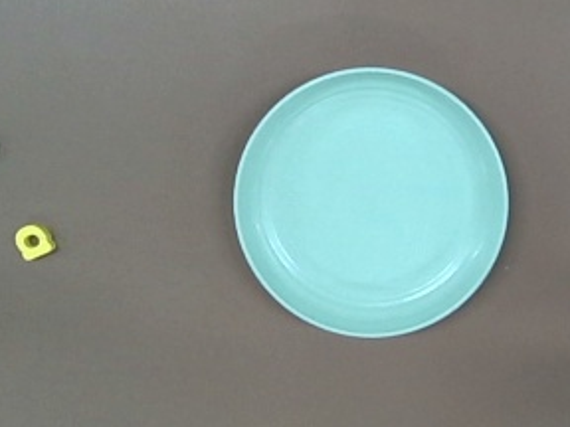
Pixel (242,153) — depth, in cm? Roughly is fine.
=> Close to 59 cm.
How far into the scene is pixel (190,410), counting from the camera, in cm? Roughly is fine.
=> Estimated at 64 cm.
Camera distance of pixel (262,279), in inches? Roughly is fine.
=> About 23 in.
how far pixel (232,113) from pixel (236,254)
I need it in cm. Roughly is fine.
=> Around 11 cm.
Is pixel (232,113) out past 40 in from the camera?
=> no
